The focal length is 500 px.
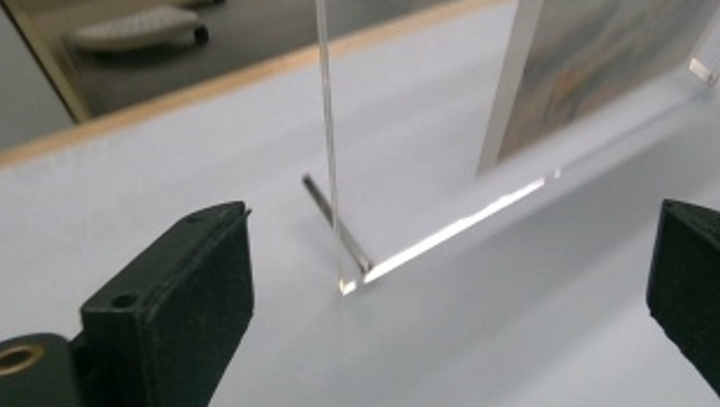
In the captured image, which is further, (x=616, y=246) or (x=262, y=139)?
(x=262, y=139)

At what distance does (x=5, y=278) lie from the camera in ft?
0.99

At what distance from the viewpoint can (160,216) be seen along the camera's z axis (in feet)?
1.06

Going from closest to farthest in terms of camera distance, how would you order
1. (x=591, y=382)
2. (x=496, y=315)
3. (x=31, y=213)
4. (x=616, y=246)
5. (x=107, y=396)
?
(x=107, y=396)
(x=591, y=382)
(x=496, y=315)
(x=616, y=246)
(x=31, y=213)

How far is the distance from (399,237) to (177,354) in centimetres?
20.9

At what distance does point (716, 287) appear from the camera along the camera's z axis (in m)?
0.07

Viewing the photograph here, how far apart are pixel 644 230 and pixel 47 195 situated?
1.246 ft

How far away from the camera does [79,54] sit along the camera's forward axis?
1797mm

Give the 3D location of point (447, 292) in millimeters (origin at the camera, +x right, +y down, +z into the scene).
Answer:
(46, 47, 261)

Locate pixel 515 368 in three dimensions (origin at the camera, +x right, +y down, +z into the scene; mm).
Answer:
(72, 76, 227)

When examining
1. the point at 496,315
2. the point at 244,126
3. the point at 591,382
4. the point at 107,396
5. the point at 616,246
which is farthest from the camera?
the point at 244,126

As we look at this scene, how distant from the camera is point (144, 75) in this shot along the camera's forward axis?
1648 mm

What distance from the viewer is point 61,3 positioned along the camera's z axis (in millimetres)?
1175

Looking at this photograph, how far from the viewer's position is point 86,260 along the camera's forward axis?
30.5 cm

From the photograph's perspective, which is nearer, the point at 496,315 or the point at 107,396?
the point at 107,396

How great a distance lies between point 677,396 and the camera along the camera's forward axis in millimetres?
209

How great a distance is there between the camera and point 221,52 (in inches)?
67.45

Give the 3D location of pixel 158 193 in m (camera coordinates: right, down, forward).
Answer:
(-0.132, -0.007, 0.341)

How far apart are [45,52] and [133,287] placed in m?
1.38

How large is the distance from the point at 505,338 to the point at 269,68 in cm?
34.1

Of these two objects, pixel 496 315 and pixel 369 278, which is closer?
pixel 496 315

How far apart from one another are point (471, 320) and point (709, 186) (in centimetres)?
18.1

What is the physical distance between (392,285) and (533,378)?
0.08 m
